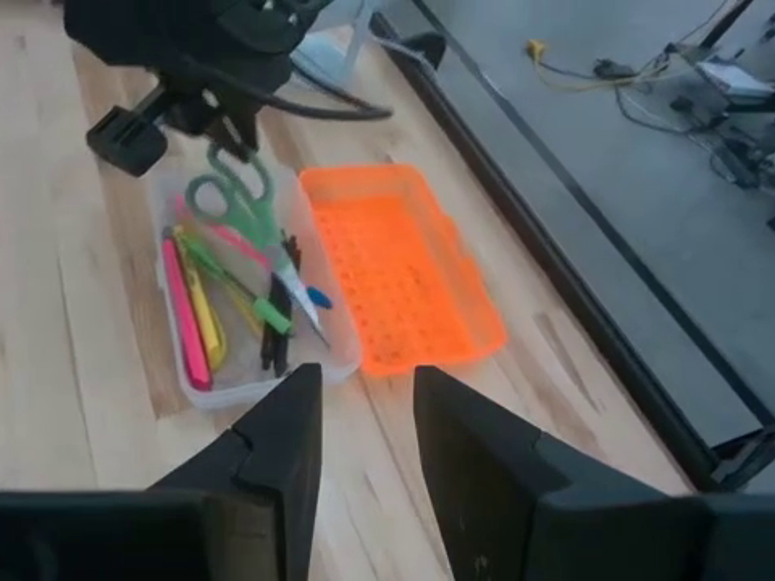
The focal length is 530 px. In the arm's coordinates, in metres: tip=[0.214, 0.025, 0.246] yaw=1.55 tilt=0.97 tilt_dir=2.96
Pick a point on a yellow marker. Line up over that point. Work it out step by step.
Yellow marker: at (212, 333)
Going straight down, the gripper lands at: (234, 557)
Offset right in the image: about -0.032 m
Offset up in the image: about 0.149 m
Image right, in the arm's axes = (cos(yaw), sin(yaw)) = (cos(1.55), sin(1.55)) = (0.021, 1.000)
Image up, in the arm's axes = (-sin(yaw), cos(yaw)) = (-1.000, 0.021)
Move = offset right * image right + offset up * image up = -0.032 * (0.021, 1.000) + 0.149 * (-1.000, 0.021) = (-0.150, -0.029) m
New position = tip + move = (0.214, 0.025) + (-0.150, -0.029) = (0.064, -0.004) m
Length of the move = sqrt((-0.150)^2 + (-0.029)^2) = 0.153 m
Lined up before moving (within 0.02 m)? 0.153 >= 0.02, so no
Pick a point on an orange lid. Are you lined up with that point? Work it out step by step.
Orange lid: at (427, 320)
Going straight down, the gripper lands at: (234, 557)
Offset right in the image: about 0.152 m
Offset up in the image: about 0.197 m
Image right, in the arm's axes = (cos(yaw), sin(yaw)) = (cos(1.55), sin(1.55)) = (0.021, 1.000)
Image up, in the arm's axes = (-sin(yaw), cos(yaw)) = (-1.000, 0.021)
Move = offset right * image right + offset up * image up = 0.152 * (0.021, 1.000) + 0.197 * (-1.000, 0.021) = (-0.194, 0.156) m
New position = tip + move = (0.214, 0.025) + (-0.194, 0.156) = (0.020, 0.181) m
Length of the move = sqrt((-0.194)^2 + 0.156^2) = 0.249 m
Lined up (within 0.02 m)? 0.249 >= 0.02, so no
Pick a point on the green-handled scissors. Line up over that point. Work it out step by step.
Green-handled scissors: at (247, 218)
Going straight down, the gripper lands at: (234, 557)
Offset right in the image: about -0.016 m, ignoring height (the point only appears right of the landing spot because of the viewpoint)
Offset up in the image: about 0.251 m
Image right, in the arm's axes = (cos(yaw), sin(yaw)) = (cos(1.55), sin(1.55)) = (0.021, 1.000)
Image up, in the arm's axes = (-sin(yaw), cos(yaw)) = (-1.000, 0.021)
Move = offset right * image right + offset up * image up = -0.016 * (0.021, 1.000) + 0.251 * (-1.000, 0.021) = (-0.251, -0.011) m
New position = tip + move = (0.214, 0.025) + (-0.251, -0.011) = (-0.037, 0.014) m
Length of the move = sqrt((-0.251)^2 + (-0.011)^2) = 0.251 m
Lined up before moving (within 0.02 m)? 0.251 >= 0.02, so no
